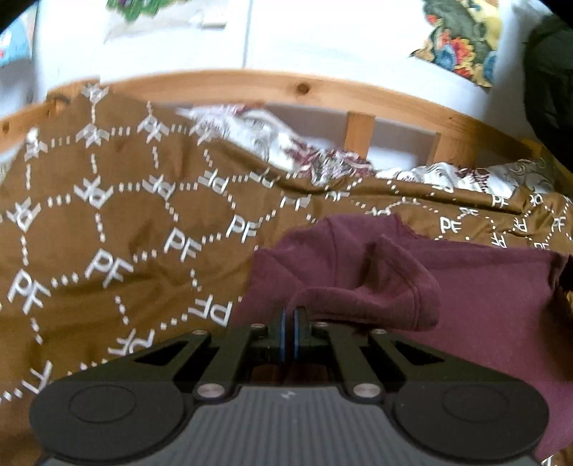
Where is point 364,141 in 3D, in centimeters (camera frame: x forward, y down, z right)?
(43.3, -19.1, 13.5)

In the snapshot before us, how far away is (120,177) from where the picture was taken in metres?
0.211

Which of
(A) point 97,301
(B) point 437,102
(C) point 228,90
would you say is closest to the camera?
(A) point 97,301

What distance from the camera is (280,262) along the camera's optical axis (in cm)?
23.1

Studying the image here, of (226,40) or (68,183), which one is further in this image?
(226,40)

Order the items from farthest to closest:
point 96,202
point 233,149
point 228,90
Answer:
point 228,90, point 233,149, point 96,202

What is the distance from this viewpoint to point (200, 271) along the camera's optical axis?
0.234 metres

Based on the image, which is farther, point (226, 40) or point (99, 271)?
point (226, 40)

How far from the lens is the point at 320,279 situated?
0.731 ft

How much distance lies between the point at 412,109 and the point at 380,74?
0.098 metres

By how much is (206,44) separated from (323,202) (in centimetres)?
37.1

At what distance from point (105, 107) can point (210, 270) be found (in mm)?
232

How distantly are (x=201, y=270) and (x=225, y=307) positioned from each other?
0.046 meters

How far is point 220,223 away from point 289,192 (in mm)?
108

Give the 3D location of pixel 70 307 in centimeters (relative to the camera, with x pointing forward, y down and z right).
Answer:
(14.2, 4.3, -16.0)

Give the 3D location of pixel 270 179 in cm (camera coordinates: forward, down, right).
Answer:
(33.8, -9.0, -2.3)

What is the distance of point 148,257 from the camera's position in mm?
201

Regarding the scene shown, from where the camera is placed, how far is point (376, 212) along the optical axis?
297mm

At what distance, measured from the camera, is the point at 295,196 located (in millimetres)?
327

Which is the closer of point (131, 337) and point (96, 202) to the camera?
point (131, 337)

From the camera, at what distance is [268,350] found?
0.094 m

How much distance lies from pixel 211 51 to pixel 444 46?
1.557ft

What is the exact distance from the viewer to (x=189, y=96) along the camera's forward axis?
36.2 cm
